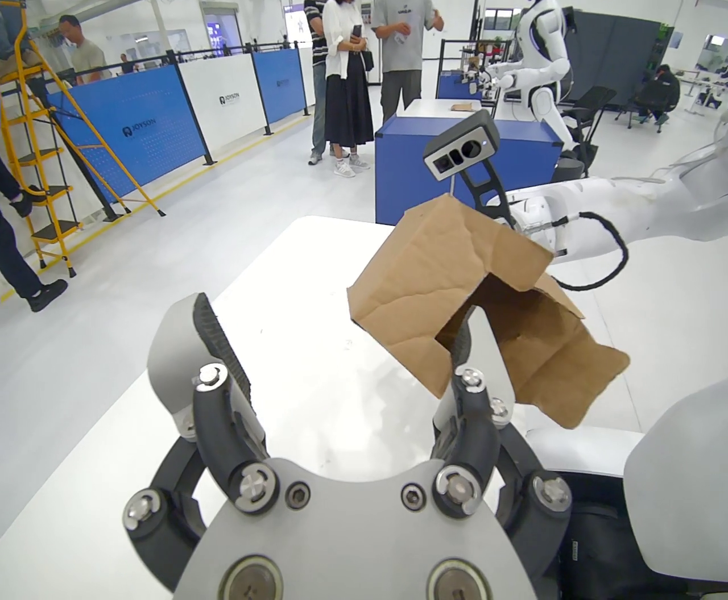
Say the depth of the surface at (323, 15). [m] Leave out the unit.
1.9
Next: depth of the surface at (155, 69) minus depth of the surface at (448, 138). [m] Leave out the unit.
2.1
Estimate, in the real 3D scene, the distance from the surface at (323, 15) to the surface at (645, 339). [m] Leave out the unit.
3.0
I want to know how far the surface at (404, 57) is from the surface at (155, 69). [m] Leave out the unit.
2.3
How much extra depth does the surface at (76, 133) have over the surface at (645, 339) (m)? Leave out the unit.
0.7
